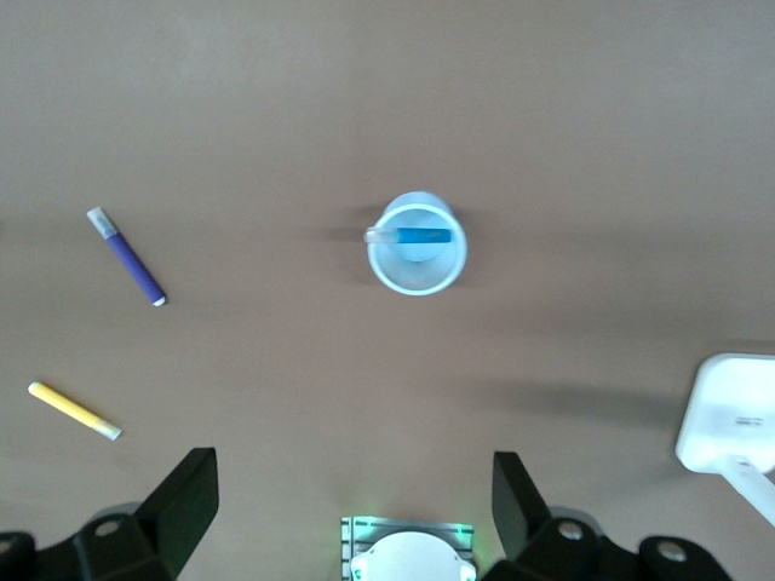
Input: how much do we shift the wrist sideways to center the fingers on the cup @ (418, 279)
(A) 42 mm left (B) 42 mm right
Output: (B) 42 mm right
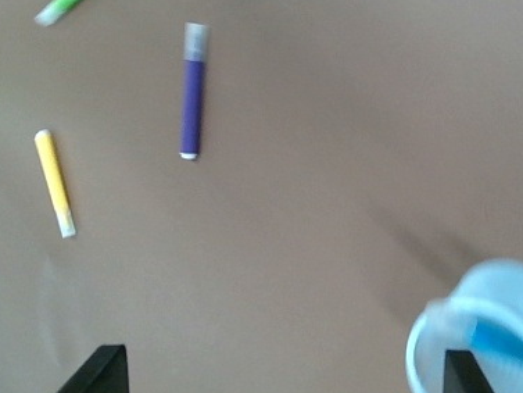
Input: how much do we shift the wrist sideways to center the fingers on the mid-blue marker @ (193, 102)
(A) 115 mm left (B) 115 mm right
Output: (A) 115 mm left
